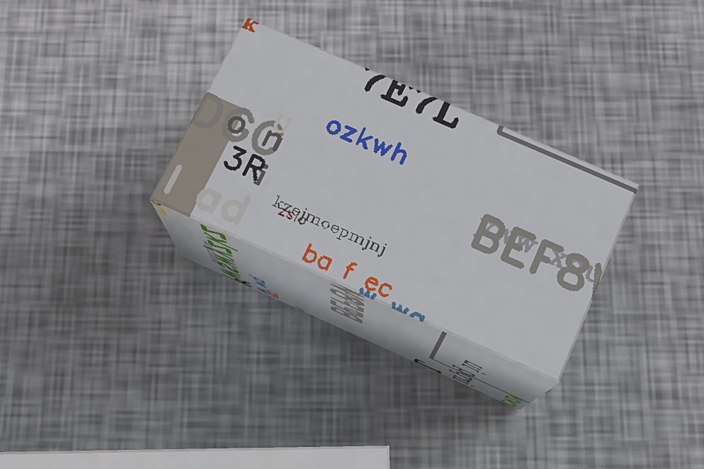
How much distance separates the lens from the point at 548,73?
43.7cm

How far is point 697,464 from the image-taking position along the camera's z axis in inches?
15.63

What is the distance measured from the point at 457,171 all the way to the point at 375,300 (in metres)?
0.05

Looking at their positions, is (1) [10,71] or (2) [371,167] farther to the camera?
(1) [10,71]

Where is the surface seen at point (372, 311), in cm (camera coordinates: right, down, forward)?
(0.6, 2.5, 35.3)

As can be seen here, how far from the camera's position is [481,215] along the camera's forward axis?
34.3cm

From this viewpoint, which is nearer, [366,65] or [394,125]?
[394,125]

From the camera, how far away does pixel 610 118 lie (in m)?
0.43

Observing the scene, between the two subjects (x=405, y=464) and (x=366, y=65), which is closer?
(x=405, y=464)

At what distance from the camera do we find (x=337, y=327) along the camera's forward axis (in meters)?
0.41

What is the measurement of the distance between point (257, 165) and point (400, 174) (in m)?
0.04

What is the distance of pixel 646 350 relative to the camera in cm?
40.8

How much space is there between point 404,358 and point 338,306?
1.88 inches

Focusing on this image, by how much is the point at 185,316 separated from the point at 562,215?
148mm

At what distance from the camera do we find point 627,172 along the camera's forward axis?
1.398 feet

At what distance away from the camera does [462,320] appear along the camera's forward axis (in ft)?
1.10

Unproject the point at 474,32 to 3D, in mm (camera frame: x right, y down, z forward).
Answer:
(49, -81, 441)

